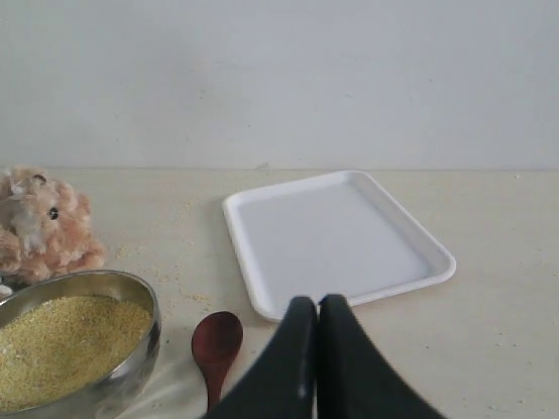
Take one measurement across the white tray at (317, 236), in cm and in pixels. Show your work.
Actual size: about 19.6 cm
Edge pixels: (239, 260), (419, 223)
Apparent size = sqrt((419 - 239)^2 + (260 - 223)^2) = 184 px
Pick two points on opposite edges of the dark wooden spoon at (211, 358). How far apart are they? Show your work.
Actual size: about 3.4 cm
Edge pixels: (191, 351), (230, 366)
Apparent size = sqrt((230 - 191)^2 + (366 - 351)^2) = 42 px
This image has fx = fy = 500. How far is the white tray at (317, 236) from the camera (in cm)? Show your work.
Distance from the camera = focal length * actual size / apparent size = 500 * 19.6 / 184 = 53.3 cm
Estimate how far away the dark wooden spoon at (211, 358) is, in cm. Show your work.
Distance from the camera = focal length * actual size / apparent size = 500 * 3.4 / 42 = 40.5 cm
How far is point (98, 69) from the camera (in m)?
0.674
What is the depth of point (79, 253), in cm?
46.1
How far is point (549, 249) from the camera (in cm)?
50.3
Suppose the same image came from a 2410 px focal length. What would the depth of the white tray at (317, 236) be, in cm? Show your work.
Distance from the camera = focal length * actual size / apparent size = 2410 * 19.6 / 184 = 256.7 cm
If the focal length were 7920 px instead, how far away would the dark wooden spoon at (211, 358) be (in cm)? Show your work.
Distance from the camera = focal length * actual size / apparent size = 7920 * 3.4 / 42 = 641.1 cm
